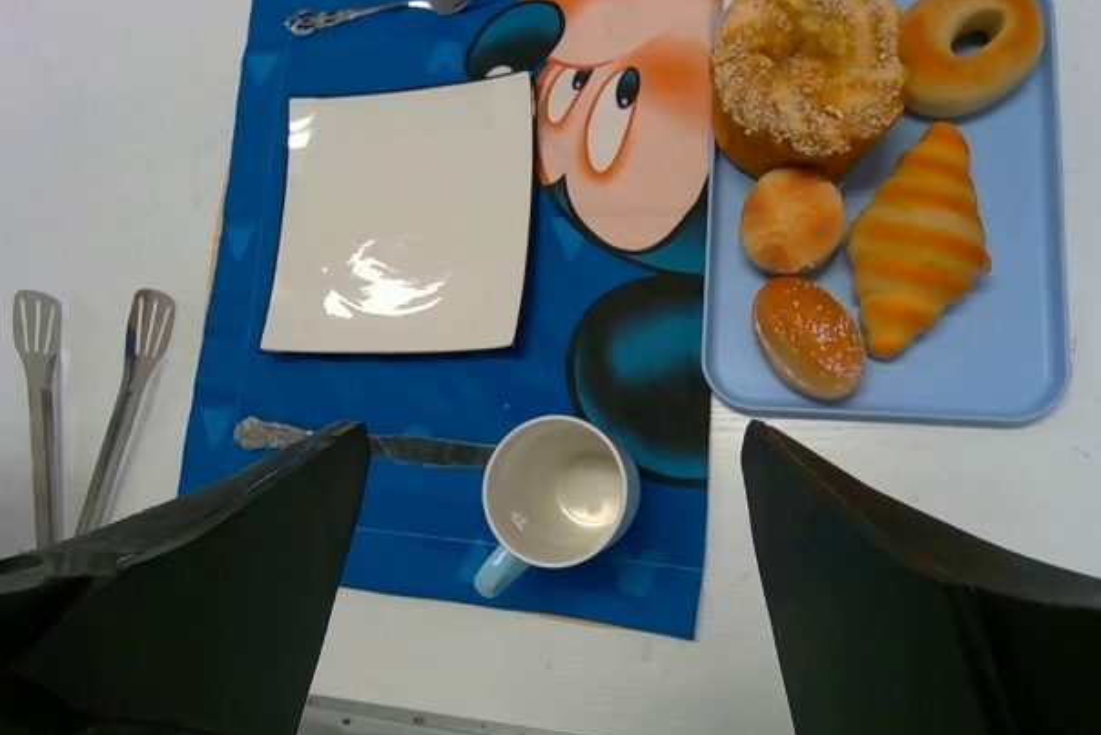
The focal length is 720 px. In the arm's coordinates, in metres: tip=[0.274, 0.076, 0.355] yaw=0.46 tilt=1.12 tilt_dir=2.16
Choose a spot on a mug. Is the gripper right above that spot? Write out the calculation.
Mug: pixel (558, 495)
Spot straight below the gripper: (701, 491)
Error right in the image ~ -0.092 m
Error up in the image ~ -0.003 m
Image right, in the arm's axes = (cos(yaw), sin(yaw)) = (cos(0.46), sin(0.46)) = (0.896, 0.444)
Image up, in the arm's axes = (-sin(yaw), cos(yaw)) = (-0.444, 0.896)
Move = error right * image right + error up * image up = -0.092 * (0.896, 0.444) + (-0.003) * (-0.444, 0.896) = (-0.081, -0.044) m
Target = tip + move = (0.274, 0.076) + (-0.081, -0.044) = (0.193, 0.032) m
Distance to move = sqrt((-0.081)**2 + (-0.044)**2) = 0.092 m
Lined up (within 0.02 m)? 0.092 >= 0.02, so no
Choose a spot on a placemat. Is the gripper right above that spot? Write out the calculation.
Placemat: pixel (629, 303)
Spot straight below the gripper: (701, 491)
Error right in the image ~ -0.046 m
Error up in the image ~ 0.130 m
Image right, in the arm's axes = (cos(yaw), sin(yaw)) = (cos(0.46), sin(0.46)) = (0.896, 0.444)
Image up, in the arm's axes = (-sin(yaw), cos(yaw)) = (-0.444, 0.896)
Move = error right * image right + error up * image up = -0.046 * (0.896, 0.444) + 0.130 * (-0.444, 0.896) = (-0.099, 0.096) m
Target = tip + move = (0.274, 0.076) + (-0.099, 0.096) = (0.175, 0.172) m
Distance to move = sqrt((-0.099)**2 + 0.096**2) = 0.138 m
Lined up (within 0.02 m)? 0.138 >= 0.02, so no
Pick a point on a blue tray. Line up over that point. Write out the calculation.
Blue tray: pixel (1025, 389)
Spot straight below the gripper: (701, 491)
Error right in the image ~ 0.199 m
Error up in the image ~ 0.061 m
Image right, in the arm's axes = (cos(yaw), sin(yaw)) = (cos(0.46), sin(0.46)) = (0.896, 0.444)
Image up, in the arm's axes = (-sin(yaw), cos(yaw)) = (-0.444, 0.896)
Move = error right * image right + error up * image up = 0.199 * (0.896, 0.444) + 0.061 * (-0.444, 0.896) = (0.151, 0.143) m
Target = tip + move = (0.274, 0.076) + (0.151, 0.143) = (0.425, 0.219) m
Distance to move = sqrt(0.151**2 + 0.143**2) = 0.208 m
Lined up before moving (within 0.02 m)? 0.208 >= 0.02, so no
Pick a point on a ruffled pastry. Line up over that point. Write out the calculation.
Ruffled pastry: pixel (808, 66)
Spot straight below the gripper: (701, 491)
Error right in the image ~ 0.078 m
Error up in the image ~ 0.253 m
Image right, in the arm's axes = (cos(yaw), sin(yaw)) = (cos(0.46), sin(0.46)) = (0.896, 0.444)
Image up, in the arm's axes = (-sin(yaw), cos(yaw)) = (-0.444, 0.896)
Move = error right * image right + error up * image up = 0.078 * (0.896, 0.444) + 0.253 * (-0.444, 0.896) = (-0.042, 0.261) m
Target = tip + move = (0.274, 0.076) + (-0.042, 0.261) = (0.232, 0.337) m
Distance to move = sqrt((-0.042)**2 + 0.261**2) = 0.264 m
Lined up before moving (within 0.02 m)? 0.264 >= 0.02, so no
